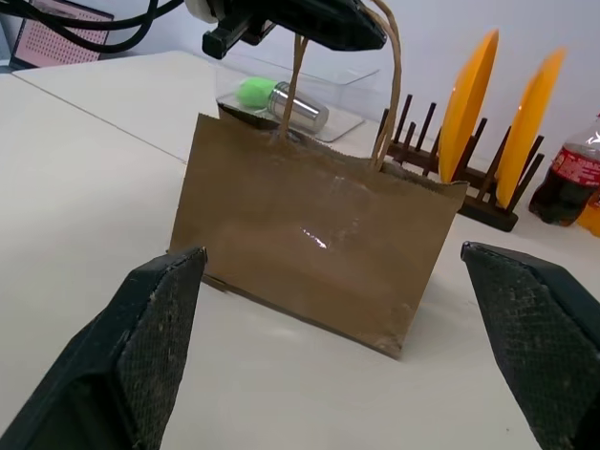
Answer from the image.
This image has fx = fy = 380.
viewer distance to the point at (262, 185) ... 280 millimeters
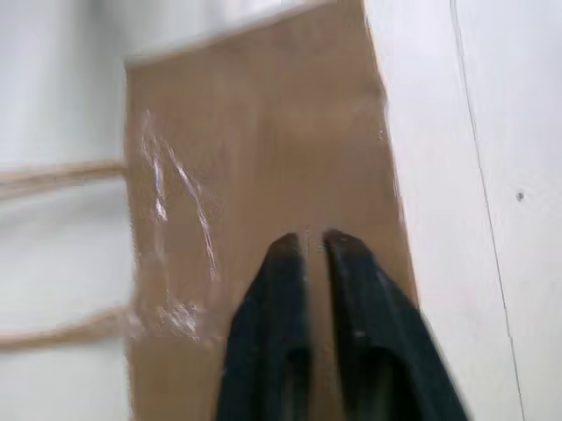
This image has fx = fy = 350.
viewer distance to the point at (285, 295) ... 66 millimeters
